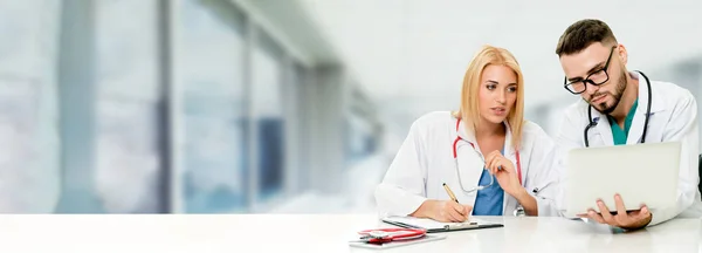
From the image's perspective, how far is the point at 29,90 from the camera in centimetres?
354

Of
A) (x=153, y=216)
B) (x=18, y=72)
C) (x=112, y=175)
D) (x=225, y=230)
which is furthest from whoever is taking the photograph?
(x=112, y=175)

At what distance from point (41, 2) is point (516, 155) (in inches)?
107

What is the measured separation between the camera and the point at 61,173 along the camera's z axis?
148 inches

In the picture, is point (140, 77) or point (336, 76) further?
point (336, 76)

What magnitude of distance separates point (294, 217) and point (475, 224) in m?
0.59

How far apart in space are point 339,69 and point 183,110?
2637 mm

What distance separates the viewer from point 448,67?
630cm

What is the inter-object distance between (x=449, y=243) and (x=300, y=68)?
6039 millimetres

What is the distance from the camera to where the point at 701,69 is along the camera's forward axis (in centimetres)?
553

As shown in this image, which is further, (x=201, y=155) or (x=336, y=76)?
(x=336, y=76)

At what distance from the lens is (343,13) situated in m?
6.08

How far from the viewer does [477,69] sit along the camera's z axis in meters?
2.35

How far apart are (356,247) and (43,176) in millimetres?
2786

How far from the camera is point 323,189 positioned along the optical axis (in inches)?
272

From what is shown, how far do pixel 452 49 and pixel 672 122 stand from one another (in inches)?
168

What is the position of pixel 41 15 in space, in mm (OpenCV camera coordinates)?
(-1683, -601, 3648)

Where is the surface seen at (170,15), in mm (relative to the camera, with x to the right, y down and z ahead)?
(-1256, -768, 4660)

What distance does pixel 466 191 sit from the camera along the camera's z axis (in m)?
2.38

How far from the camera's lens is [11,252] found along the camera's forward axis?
1.50 m

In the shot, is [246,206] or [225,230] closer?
[225,230]

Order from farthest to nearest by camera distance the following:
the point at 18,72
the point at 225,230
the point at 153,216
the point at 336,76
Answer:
the point at 336,76, the point at 18,72, the point at 153,216, the point at 225,230

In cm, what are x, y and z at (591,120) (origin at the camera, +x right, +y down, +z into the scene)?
(76, -2, 213)
